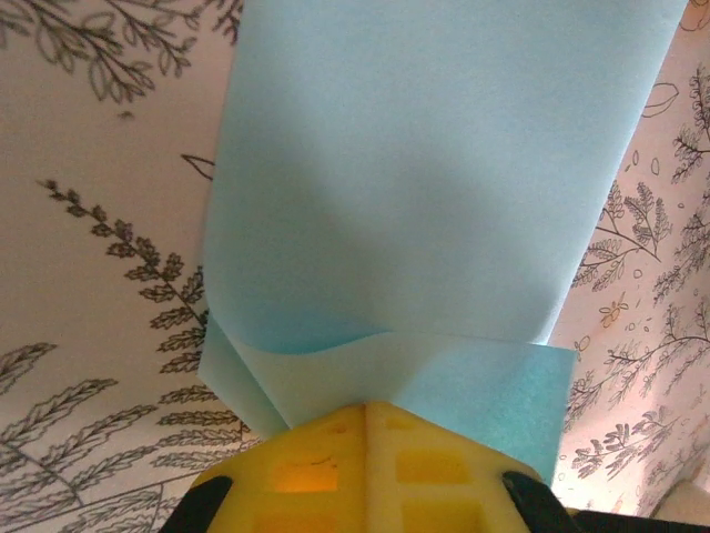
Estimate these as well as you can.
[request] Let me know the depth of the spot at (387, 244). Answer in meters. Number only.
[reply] 0.081
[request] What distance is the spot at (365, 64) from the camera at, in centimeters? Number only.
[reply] 6.7
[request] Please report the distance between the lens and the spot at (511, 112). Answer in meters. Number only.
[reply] 0.087
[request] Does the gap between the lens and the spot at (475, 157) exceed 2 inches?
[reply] yes
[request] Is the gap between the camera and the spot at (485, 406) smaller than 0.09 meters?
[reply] no
